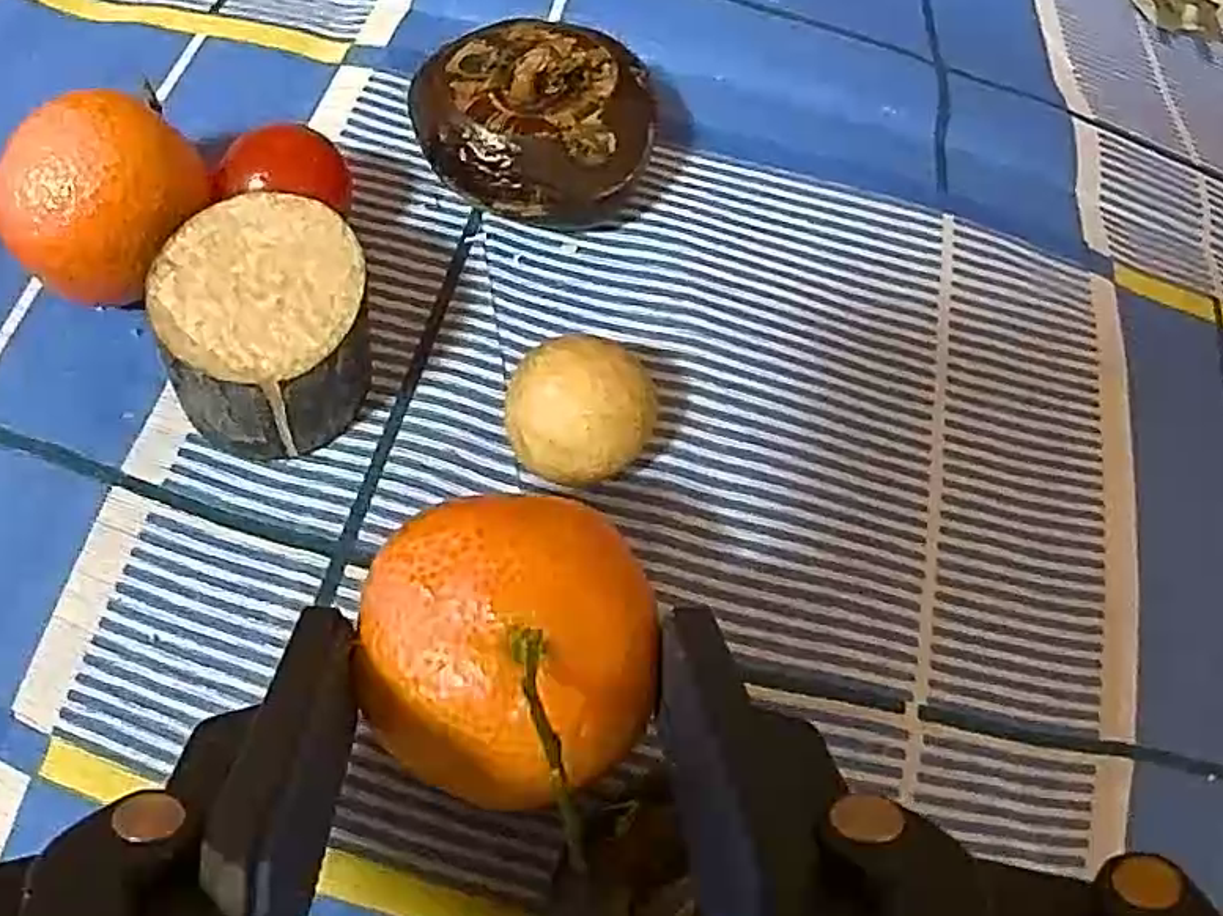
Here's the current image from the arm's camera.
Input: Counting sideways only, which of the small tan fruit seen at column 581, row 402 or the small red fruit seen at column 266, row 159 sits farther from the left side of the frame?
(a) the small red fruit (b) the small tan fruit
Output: b
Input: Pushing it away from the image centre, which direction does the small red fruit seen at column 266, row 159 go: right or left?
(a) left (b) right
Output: a
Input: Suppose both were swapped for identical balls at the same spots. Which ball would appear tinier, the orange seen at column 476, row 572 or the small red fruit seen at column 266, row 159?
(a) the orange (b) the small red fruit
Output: b
